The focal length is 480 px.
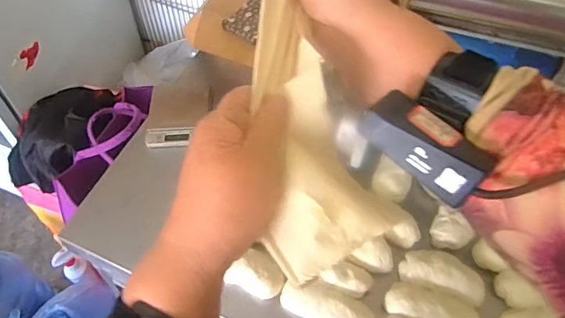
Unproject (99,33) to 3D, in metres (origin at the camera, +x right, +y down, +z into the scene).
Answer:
(-0.528, -0.362, 1.319)

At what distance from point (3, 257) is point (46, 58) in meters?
0.51

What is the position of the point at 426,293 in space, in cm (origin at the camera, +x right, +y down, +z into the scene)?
(17.3, 16.3, 60.7)

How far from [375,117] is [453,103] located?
54 millimetres

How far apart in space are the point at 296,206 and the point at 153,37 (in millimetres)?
1375

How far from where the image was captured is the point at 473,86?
28.1cm

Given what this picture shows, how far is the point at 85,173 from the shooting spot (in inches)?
37.20

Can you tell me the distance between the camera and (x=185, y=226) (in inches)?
10.22

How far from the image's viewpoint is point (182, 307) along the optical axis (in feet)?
0.83

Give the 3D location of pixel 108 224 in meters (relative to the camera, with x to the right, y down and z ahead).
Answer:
(-0.272, 0.101, 0.722)

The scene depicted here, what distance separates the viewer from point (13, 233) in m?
1.58

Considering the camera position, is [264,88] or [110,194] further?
[110,194]

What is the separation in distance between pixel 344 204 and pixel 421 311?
365mm

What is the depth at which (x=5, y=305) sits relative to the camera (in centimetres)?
108.8

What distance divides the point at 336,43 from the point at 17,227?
5.363 ft

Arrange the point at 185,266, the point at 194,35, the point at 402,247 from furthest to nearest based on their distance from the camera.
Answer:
the point at 194,35, the point at 402,247, the point at 185,266

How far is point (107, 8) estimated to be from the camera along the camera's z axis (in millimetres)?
1328

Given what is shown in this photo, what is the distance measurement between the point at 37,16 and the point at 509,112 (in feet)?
3.79

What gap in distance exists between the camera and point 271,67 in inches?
12.22

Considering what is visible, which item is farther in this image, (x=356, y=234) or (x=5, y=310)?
(x=5, y=310)

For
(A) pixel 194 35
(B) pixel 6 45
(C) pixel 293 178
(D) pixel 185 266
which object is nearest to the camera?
(D) pixel 185 266

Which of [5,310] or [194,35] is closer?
[194,35]

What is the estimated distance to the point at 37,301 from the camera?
111.7cm
